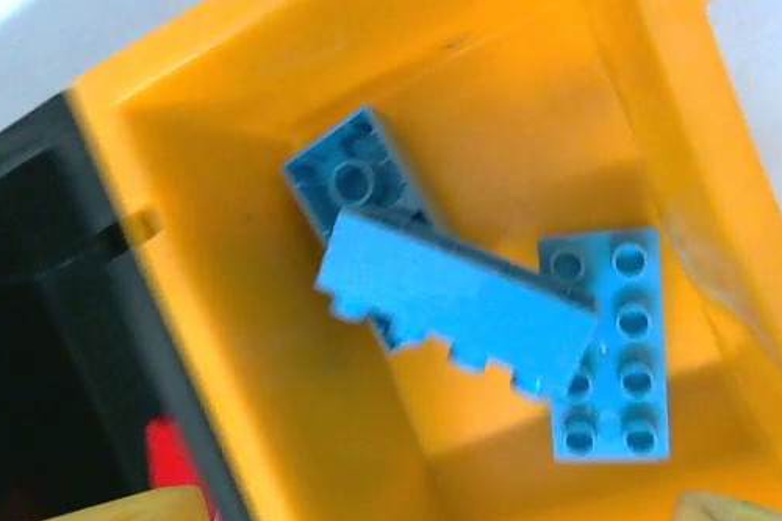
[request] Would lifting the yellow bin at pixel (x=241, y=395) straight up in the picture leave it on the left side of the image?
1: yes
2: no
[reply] 1: yes
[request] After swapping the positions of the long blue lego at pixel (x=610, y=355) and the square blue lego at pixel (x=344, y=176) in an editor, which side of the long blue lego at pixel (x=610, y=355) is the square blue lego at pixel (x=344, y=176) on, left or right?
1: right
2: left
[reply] 1: right
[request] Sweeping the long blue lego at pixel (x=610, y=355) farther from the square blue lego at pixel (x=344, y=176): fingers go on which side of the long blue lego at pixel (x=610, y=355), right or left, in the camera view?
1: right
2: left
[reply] 2: left
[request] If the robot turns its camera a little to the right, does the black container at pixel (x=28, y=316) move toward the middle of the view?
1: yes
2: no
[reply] 2: no
